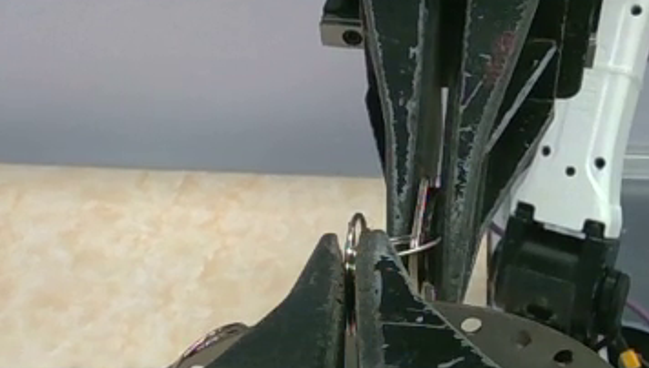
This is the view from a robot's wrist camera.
Between the spot at 296,42 and the spot at 628,35, the one that lies farther from the camera is the spot at 296,42.
Relative to the spot at 177,343, the spot at 84,57 is further back by 212 mm.
The depth of the spot at 68,88 is 906 mm.
The depth of the spot at 268,157 is 917 mm.
